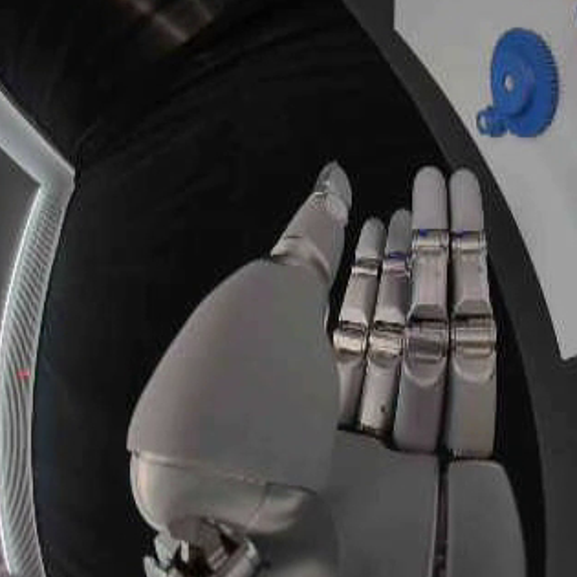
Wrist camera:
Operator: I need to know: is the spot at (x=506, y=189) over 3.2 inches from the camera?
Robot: yes
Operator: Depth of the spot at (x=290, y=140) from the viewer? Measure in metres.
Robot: approx. 0.758 metres
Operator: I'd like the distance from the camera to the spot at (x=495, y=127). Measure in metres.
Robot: approx. 0.131 metres
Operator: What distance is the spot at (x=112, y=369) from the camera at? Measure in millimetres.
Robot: approx. 840 millimetres
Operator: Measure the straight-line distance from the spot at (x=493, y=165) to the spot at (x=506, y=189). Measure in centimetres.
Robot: approx. 2.2 centimetres
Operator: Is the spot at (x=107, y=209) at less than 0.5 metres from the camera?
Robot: no
